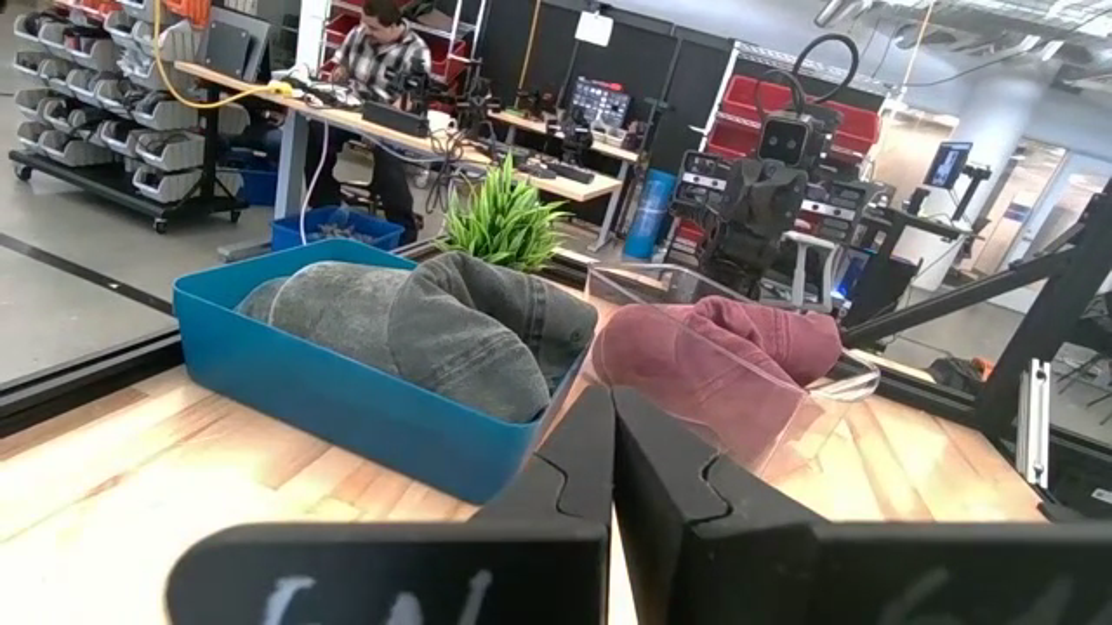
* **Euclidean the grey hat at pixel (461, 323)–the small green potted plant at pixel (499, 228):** 0.164 metres
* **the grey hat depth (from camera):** 0.353 metres
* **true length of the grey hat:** 0.200 metres
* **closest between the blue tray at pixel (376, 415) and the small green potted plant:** The blue tray
